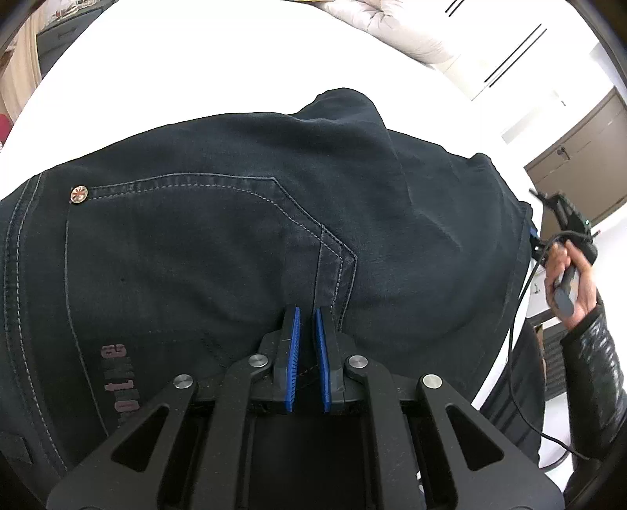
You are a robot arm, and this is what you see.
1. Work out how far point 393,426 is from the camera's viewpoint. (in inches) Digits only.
2
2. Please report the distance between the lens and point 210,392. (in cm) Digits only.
7
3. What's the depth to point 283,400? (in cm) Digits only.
7
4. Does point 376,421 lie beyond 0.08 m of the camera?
no
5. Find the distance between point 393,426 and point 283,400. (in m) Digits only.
0.04
